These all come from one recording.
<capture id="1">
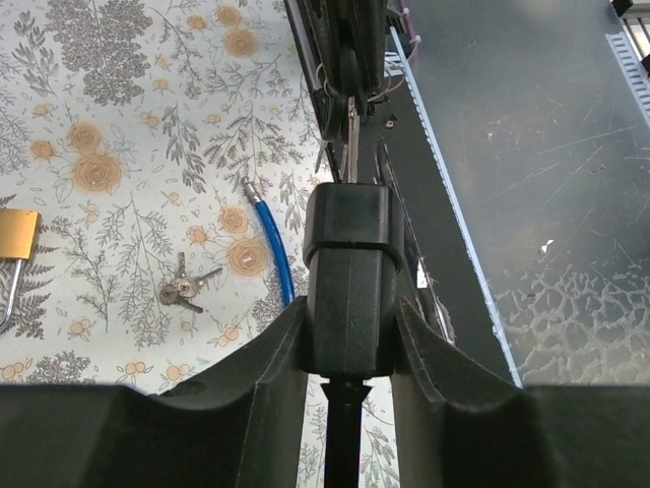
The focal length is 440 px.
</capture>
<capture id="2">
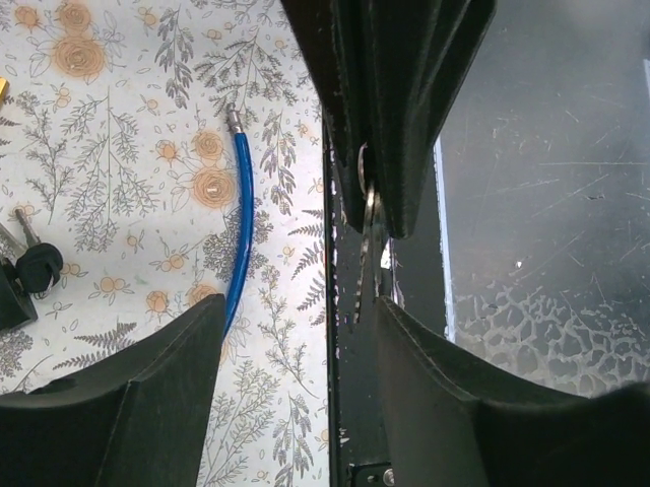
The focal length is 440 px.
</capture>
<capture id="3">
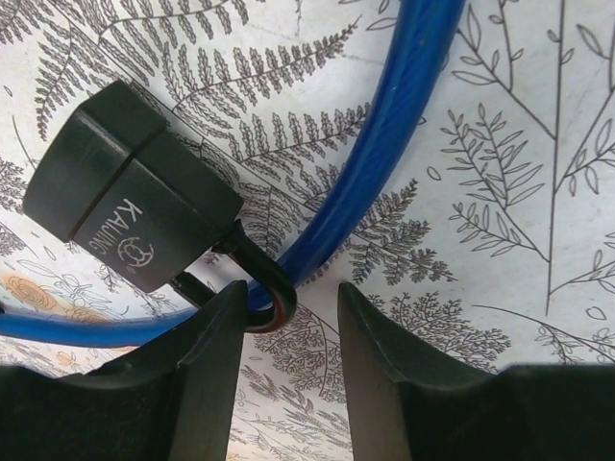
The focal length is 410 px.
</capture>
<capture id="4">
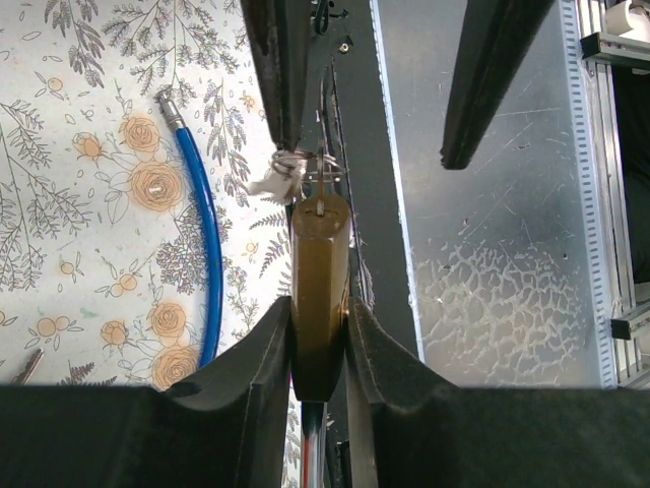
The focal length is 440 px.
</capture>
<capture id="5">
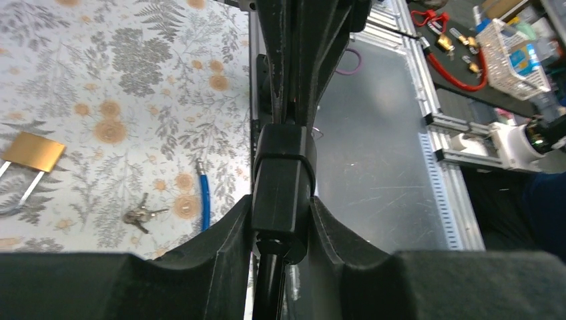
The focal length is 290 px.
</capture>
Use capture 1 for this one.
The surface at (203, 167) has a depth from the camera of 470 mm.
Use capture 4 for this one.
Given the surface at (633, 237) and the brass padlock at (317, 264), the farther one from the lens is the surface at (633, 237).
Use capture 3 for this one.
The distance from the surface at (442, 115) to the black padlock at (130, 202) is 83 mm.
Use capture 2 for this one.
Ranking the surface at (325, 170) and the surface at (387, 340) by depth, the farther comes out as the surface at (325, 170).
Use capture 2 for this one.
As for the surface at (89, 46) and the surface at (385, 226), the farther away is the surface at (89, 46).
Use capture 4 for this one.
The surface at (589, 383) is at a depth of 626 mm.
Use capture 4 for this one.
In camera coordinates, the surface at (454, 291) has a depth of 496 mm.
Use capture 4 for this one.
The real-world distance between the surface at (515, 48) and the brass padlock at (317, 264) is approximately 60 mm.
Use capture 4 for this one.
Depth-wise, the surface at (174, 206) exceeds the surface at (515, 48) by 272 mm.
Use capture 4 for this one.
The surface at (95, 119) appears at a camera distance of 324 mm.
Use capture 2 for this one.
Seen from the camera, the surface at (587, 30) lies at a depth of 603 mm.
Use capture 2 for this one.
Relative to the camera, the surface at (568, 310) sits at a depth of 506 mm.
